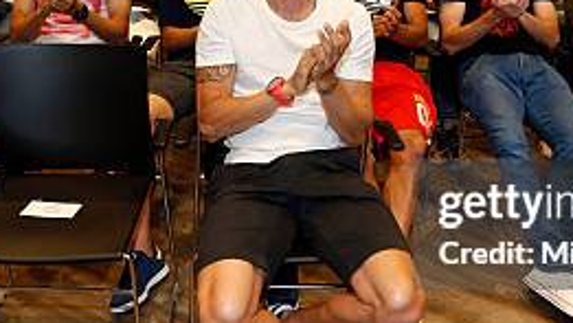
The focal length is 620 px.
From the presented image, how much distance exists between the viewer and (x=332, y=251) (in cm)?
171

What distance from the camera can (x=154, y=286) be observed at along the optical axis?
7.84 ft

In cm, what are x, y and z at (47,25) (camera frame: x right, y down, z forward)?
(-109, -62, 278)

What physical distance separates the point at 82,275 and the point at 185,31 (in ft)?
3.61

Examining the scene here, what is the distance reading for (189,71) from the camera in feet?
9.02

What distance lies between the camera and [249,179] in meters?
1.86

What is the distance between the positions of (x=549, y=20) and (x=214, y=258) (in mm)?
1817

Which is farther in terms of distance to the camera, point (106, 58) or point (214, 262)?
point (106, 58)

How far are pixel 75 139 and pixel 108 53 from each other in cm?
32

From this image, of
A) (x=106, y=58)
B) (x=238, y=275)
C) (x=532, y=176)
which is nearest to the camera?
(x=238, y=275)

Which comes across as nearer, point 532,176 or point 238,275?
point 238,275

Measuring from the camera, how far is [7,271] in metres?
2.42

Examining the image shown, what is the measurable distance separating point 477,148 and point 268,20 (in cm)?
215

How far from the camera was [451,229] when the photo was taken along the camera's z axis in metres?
2.84

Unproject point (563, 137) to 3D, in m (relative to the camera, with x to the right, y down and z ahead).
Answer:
(1.11, -0.10, 2.48)

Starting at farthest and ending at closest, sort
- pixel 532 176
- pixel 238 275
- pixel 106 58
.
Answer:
pixel 532 176 → pixel 106 58 → pixel 238 275

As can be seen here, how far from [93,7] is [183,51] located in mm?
460

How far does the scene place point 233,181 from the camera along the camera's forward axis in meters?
1.87

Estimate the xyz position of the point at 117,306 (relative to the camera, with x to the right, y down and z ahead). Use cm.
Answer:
(-60, 50, 227)

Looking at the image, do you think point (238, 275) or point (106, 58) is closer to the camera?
point (238, 275)

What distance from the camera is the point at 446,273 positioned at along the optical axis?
8.41 feet

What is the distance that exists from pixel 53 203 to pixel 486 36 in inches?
73.5

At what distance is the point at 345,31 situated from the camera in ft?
5.42
